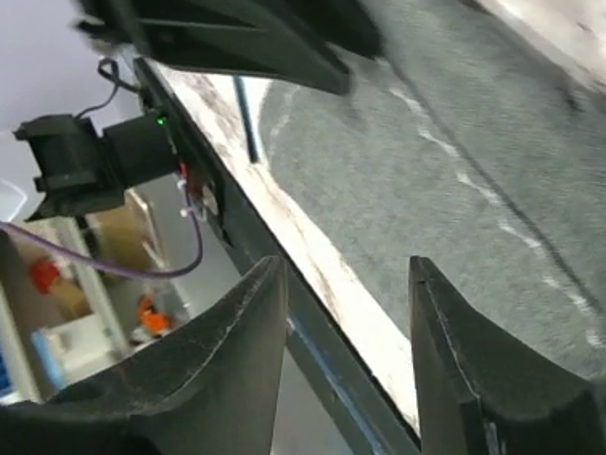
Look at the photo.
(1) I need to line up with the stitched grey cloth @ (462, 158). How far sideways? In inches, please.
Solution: right by 1.5
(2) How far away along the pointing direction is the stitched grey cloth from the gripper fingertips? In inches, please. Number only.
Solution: 2.8
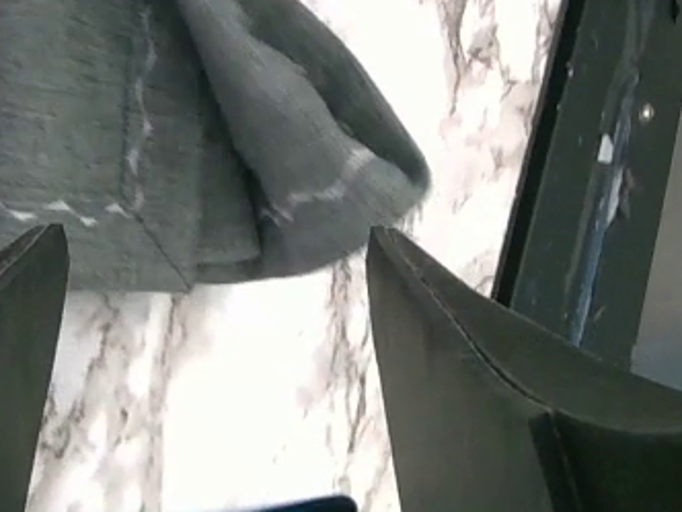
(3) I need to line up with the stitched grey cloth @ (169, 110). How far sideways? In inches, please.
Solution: left by 0.7
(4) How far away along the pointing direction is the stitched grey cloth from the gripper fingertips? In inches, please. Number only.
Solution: 3.3
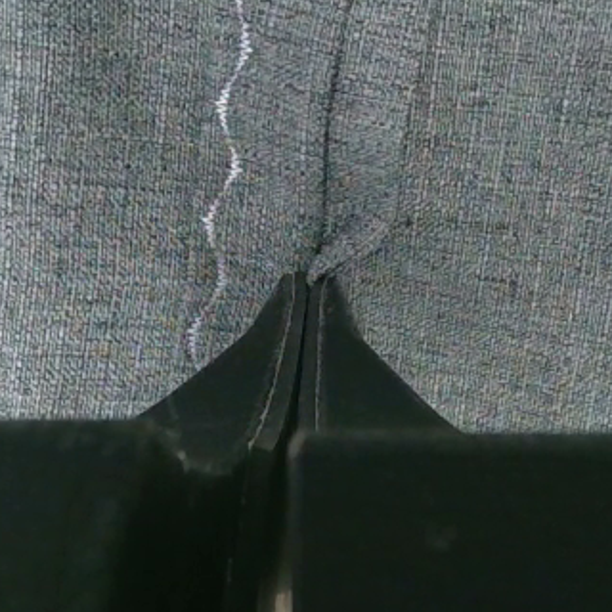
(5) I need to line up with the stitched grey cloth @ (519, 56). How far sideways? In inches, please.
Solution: right by 1.6
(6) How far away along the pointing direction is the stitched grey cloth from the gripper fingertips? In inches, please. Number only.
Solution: 1.2
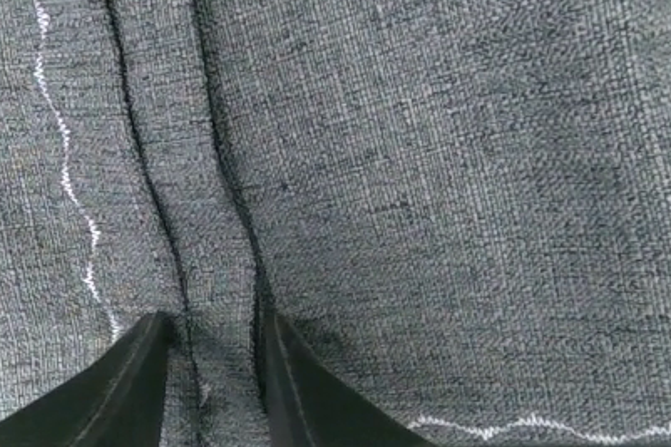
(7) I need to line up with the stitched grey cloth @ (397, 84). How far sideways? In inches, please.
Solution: right by 1.4
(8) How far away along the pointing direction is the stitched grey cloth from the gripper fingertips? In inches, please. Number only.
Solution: 0.8
